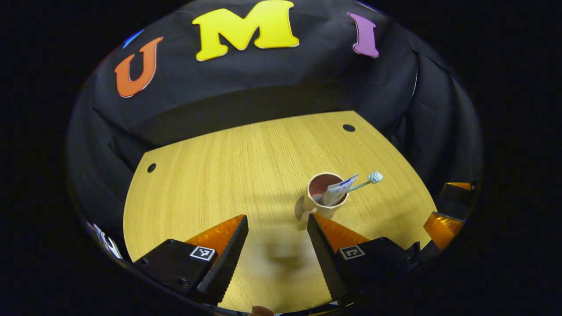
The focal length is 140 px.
point (210, 245) distance from viewpoint = 72 mm.
